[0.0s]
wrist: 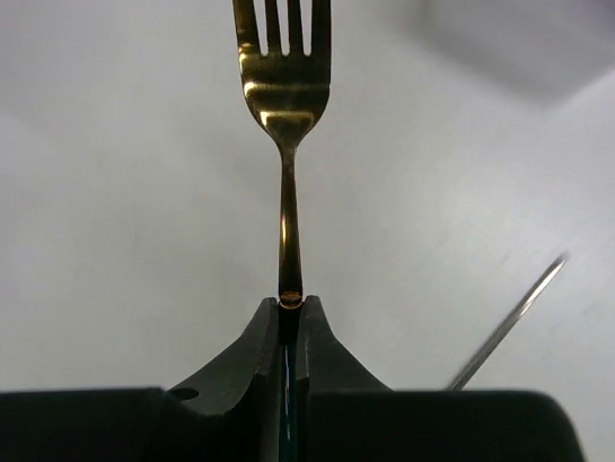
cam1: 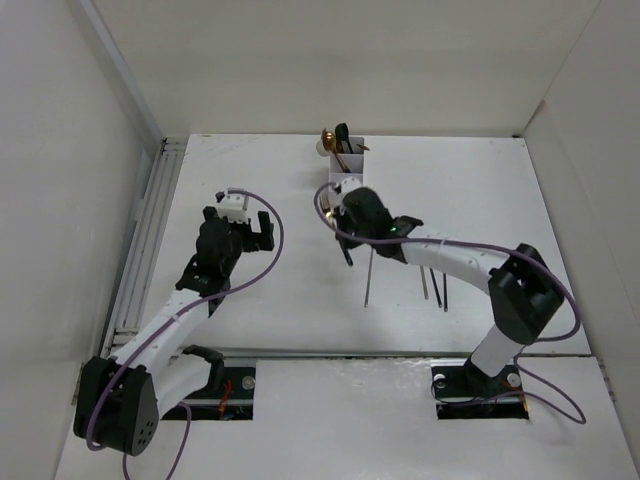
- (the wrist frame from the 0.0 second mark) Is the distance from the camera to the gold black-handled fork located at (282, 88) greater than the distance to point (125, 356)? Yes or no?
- No.
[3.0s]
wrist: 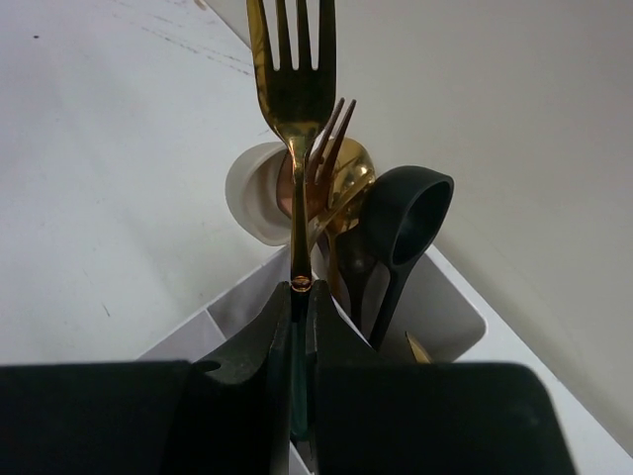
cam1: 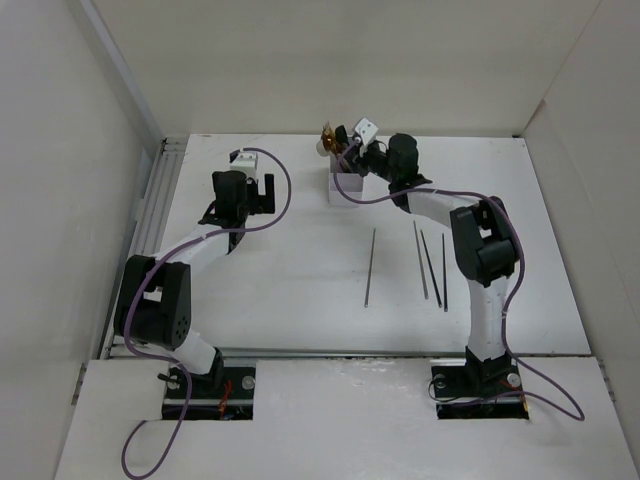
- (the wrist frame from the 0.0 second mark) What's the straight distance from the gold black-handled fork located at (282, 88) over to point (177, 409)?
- 99 mm.
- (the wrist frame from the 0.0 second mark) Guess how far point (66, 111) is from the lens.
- 270 mm.
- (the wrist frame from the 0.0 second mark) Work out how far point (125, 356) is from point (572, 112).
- 285 mm.
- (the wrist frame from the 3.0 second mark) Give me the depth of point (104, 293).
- 278 mm.
